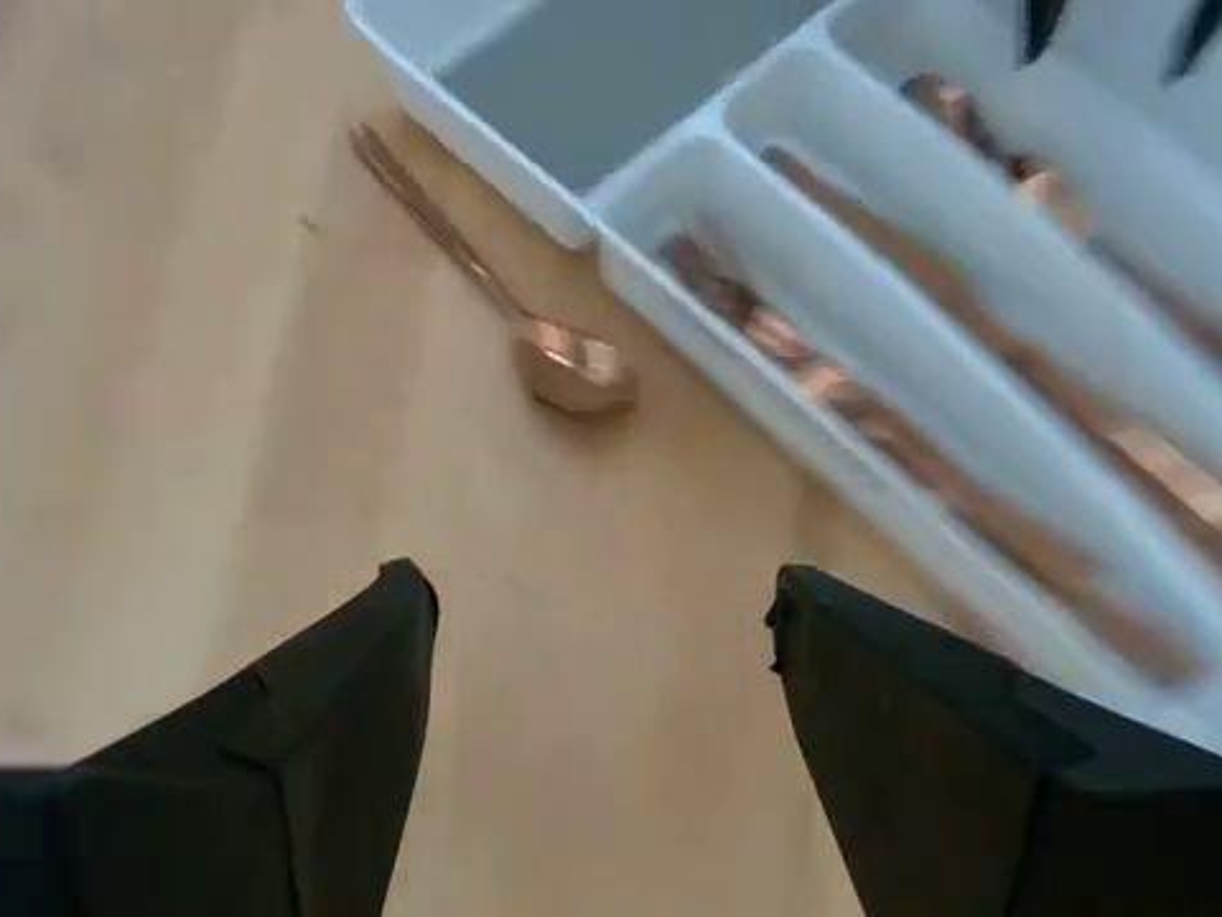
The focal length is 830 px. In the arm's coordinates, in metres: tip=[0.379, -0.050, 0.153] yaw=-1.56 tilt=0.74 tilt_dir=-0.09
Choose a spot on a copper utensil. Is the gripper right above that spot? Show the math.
Copper utensil: pixel (1202, 505)
Spot straight below the gripper: (529, 718)
Gap right in the image: about 0.225 m
Gap up in the image: about 0.067 m
Image right, in the arm's axes = (cos(yaw), sin(yaw)) = (cos(-1.56), sin(-1.56)) = (0.011, -1.000)
Image up, in the arm's axes = (-sin(yaw), cos(yaw)) = (1.000, 0.011)
Move = gap right * image right + gap up * image up = 0.225 * (0.011, -1.000) + 0.067 * (1.000, 0.011) = (0.069, -0.224) m
Target = tip + move = (0.379, -0.050) + (0.069, -0.224) = (0.448, -0.274) m
Distance to move = sqrt(0.069^2 + (-0.224)^2) = 0.234 m
Lined up (within 0.02 m)? 0.234 >= 0.02, so no
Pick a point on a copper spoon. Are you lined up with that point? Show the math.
Copper spoon: pixel (579, 378)
Spot straight below the gripper: (529, 718)
Gap right in the image: about 0.016 m
Gap up in the image: about 0.113 m
Image right, in the arm's axes = (cos(yaw), sin(yaw)) = (cos(-1.56), sin(-1.56)) = (0.011, -1.000)
Image up, in the arm's axes = (-sin(yaw), cos(yaw)) = (1.000, 0.011)
Move = gap right * image right + gap up * image up = 0.016 * (0.011, -1.000) + 0.113 * (1.000, 0.011) = (0.113, -0.015) m
Target = tip + move = (0.379, -0.050) + (0.113, -0.015) = (0.492, -0.065) m
Distance to move = sqrt(0.113^2 + (-0.015)^2) = 0.114 m
Lined up (within 0.02 m)? 0.114 >= 0.02, so no
